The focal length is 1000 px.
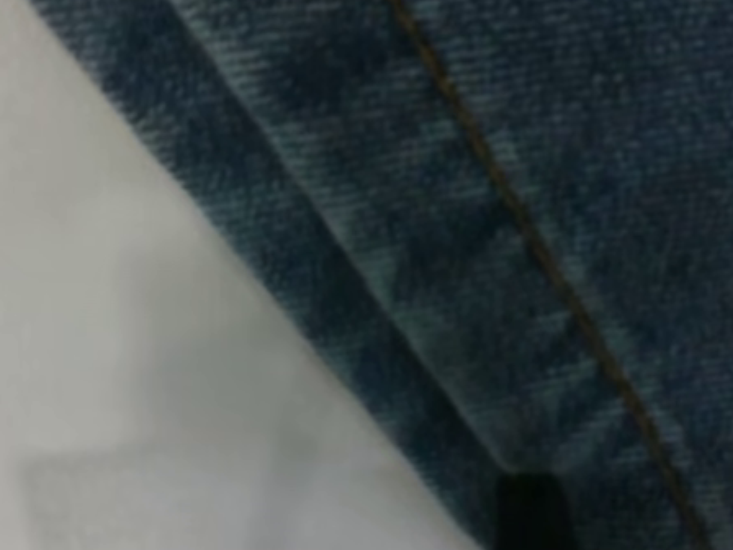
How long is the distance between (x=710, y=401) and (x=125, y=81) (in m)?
0.08

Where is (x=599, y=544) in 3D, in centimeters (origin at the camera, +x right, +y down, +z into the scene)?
(3.1, 3.6, 13.1)

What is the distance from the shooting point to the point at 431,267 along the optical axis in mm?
123

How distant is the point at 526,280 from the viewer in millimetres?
123

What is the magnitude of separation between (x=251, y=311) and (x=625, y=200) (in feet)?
0.16

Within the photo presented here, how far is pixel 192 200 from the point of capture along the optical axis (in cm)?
12.3

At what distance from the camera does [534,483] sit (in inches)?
4.71

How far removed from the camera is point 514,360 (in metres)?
0.12

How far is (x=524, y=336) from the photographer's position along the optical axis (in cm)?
12.4

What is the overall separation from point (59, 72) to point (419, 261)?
0.151 feet

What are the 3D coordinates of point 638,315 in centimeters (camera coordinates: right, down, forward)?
(3.4, 0.5, 12.4)

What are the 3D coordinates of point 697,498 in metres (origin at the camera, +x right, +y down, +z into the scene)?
(0.044, 0.030, 0.130)

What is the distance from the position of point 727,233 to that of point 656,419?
2.5cm

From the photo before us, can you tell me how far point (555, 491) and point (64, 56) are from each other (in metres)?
0.07

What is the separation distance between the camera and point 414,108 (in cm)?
11.8

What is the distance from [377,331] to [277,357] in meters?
0.01

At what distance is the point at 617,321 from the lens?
0.12 meters

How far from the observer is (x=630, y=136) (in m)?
0.12
